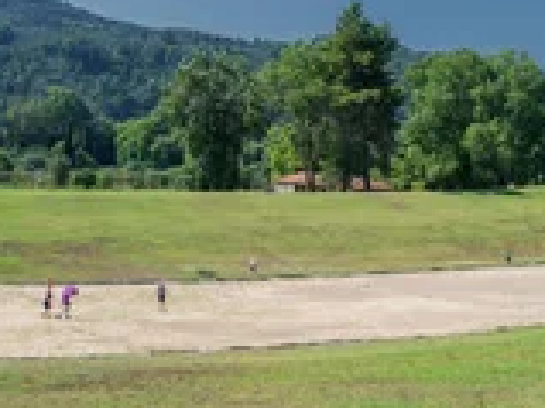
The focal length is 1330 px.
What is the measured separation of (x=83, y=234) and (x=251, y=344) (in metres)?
30.3

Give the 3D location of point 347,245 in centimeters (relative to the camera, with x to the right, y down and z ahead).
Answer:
(391, 211, 6835)

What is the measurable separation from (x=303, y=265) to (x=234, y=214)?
1411cm

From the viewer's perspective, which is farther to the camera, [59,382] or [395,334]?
[395,334]

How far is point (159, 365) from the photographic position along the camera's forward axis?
28.5 m

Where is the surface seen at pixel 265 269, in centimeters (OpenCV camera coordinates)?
(-27, 302, 6218)

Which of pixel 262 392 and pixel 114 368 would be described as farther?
pixel 114 368

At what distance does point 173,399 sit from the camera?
21749 millimetres

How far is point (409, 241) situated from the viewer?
7031 cm

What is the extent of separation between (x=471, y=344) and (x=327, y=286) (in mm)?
26247

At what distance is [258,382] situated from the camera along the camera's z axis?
79.0 ft

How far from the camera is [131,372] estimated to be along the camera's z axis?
2673cm

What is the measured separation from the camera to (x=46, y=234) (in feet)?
215

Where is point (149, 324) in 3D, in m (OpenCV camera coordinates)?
(-3.87, 3.82, 43.08)

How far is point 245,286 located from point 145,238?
11974mm

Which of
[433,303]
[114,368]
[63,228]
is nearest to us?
[114,368]

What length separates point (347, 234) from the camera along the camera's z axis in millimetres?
71104

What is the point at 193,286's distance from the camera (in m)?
55.4

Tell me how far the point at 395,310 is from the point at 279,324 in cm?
518

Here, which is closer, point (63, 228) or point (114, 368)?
point (114, 368)

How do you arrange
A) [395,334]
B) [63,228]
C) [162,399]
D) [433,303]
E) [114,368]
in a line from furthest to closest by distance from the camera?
1. [63,228]
2. [433,303]
3. [395,334]
4. [114,368]
5. [162,399]

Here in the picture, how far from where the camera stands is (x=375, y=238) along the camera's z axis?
7069 centimetres

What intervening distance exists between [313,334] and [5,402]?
18732 mm
